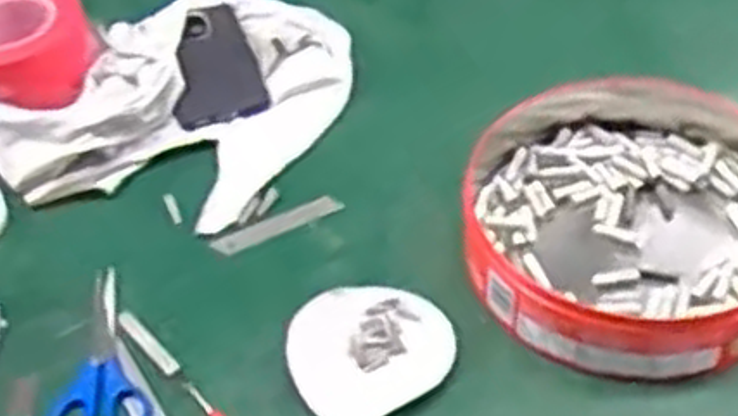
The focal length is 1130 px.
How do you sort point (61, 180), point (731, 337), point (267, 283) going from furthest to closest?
point (61, 180) → point (267, 283) → point (731, 337)

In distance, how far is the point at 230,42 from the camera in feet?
3.474

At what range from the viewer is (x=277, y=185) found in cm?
94.0

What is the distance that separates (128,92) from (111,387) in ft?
0.977

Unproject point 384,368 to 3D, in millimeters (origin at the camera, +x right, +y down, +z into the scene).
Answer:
(12, 114, 805)

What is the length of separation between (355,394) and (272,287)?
12.3 centimetres

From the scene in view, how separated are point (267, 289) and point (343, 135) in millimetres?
177

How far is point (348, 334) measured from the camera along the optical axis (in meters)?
0.812

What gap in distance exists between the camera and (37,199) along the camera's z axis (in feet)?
3.126

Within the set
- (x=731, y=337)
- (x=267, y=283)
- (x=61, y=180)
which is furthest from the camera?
(x=61, y=180)

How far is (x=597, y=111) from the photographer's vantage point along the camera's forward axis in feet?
3.092

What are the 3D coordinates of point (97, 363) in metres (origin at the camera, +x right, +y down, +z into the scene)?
(-0.192, 0.111, 0.828)

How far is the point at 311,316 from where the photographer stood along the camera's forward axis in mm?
819

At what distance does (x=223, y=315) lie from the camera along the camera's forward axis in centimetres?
85.6

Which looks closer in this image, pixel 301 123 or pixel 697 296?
pixel 697 296

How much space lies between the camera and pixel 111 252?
906 mm

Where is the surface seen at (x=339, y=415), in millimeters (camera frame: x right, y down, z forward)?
(-19, 141, 778)

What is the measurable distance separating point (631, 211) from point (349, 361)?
249 millimetres

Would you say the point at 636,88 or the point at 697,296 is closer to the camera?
the point at 697,296

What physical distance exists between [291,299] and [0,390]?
21.3 centimetres

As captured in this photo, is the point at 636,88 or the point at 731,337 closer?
the point at 731,337

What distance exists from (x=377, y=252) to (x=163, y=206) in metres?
0.178

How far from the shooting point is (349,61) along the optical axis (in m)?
1.031
